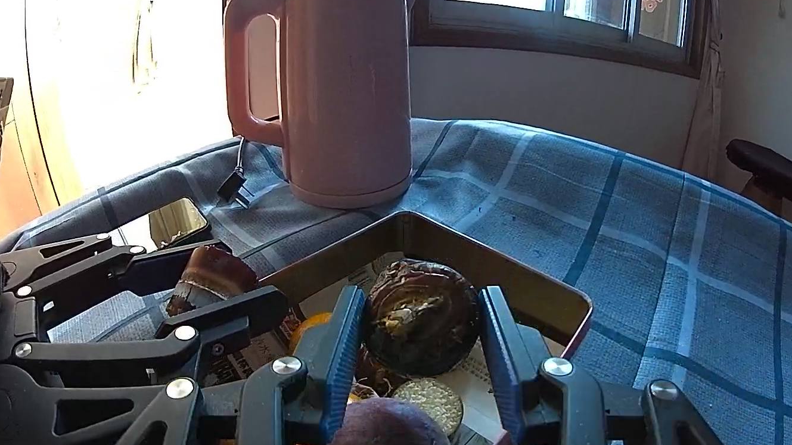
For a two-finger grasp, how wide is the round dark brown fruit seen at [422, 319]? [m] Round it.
0.04
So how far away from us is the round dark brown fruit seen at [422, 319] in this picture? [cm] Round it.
10
